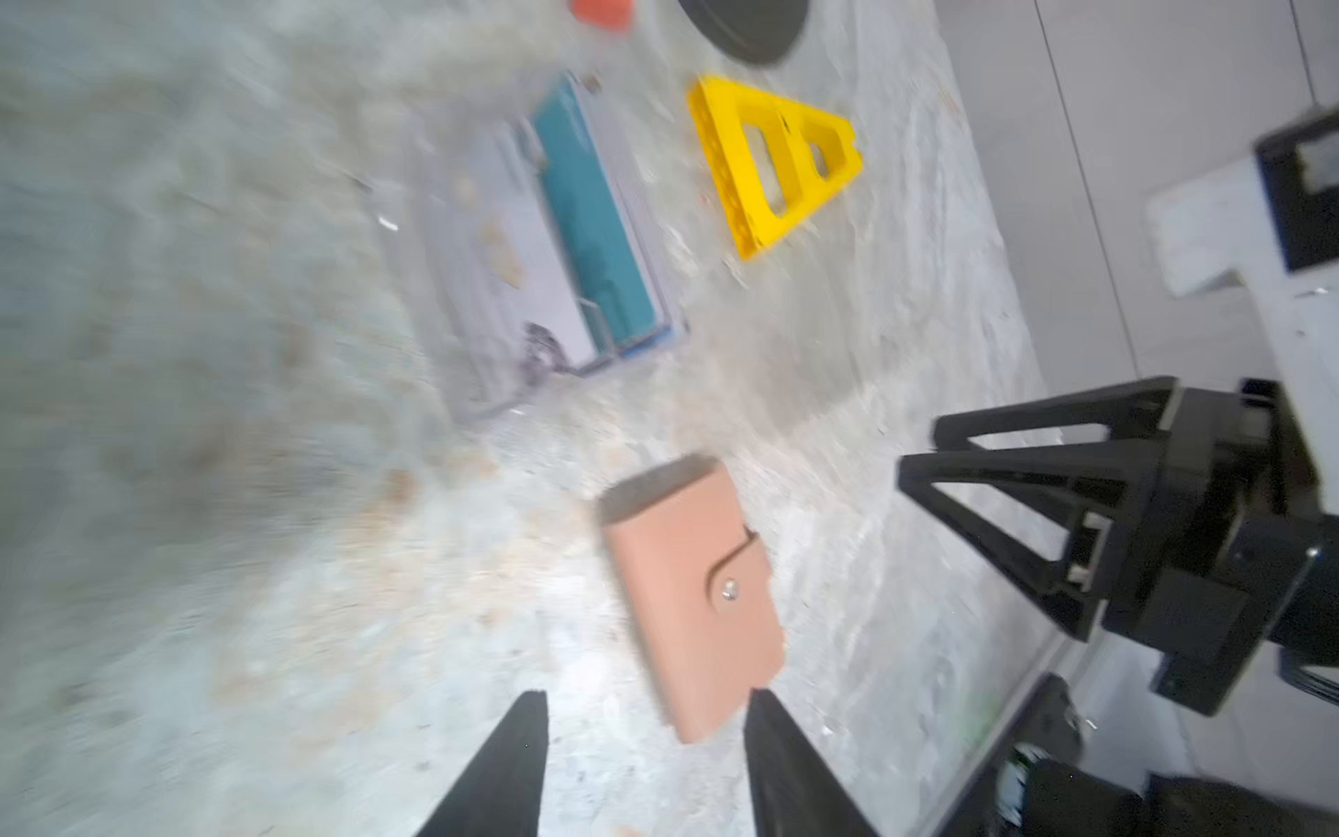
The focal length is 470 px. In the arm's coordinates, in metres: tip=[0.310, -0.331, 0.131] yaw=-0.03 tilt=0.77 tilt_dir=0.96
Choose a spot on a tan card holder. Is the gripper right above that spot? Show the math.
Tan card holder: pixel (694, 568)
Where the gripper would land: (508, 611)
Error right in the image ≈ 0.090 m
Error up in the image ≈ 0.014 m
Image right, in the arm's axes = (cos(yaw), sin(yaw)) = (cos(-0.03), sin(-0.03)) = (1.000, -0.030)
Image up, in the arm's axes = (-sin(yaw), cos(yaw)) = (0.030, 1.000)
Move = error right · image right + error up · image up = 0.090 · (1.000, -0.030) + 0.014 · (0.030, 1.000) = (0.090, 0.011) m
Goal = tip + move = (0.310, -0.331) + (0.090, 0.011) = (0.400, -0.320) m
Distance to move = √(0.090² + 0.011²) = 0.091 m
Lined up (within 0.02 m)? 0.091 ≥ 0.02, so no
